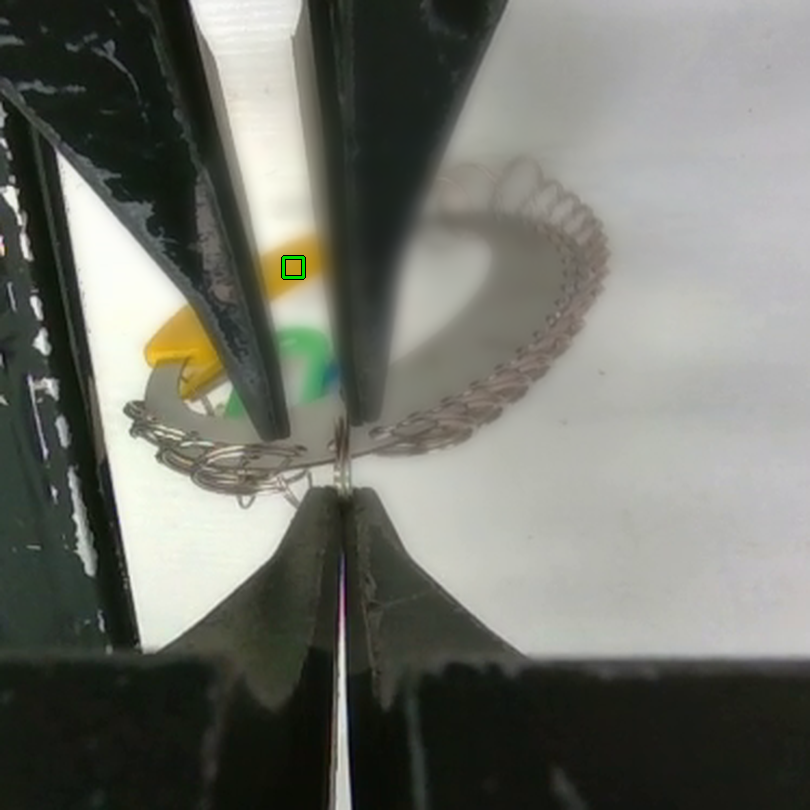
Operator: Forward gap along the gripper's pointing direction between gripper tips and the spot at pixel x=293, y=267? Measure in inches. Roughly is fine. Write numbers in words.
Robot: four inches
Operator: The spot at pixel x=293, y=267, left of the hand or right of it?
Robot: left
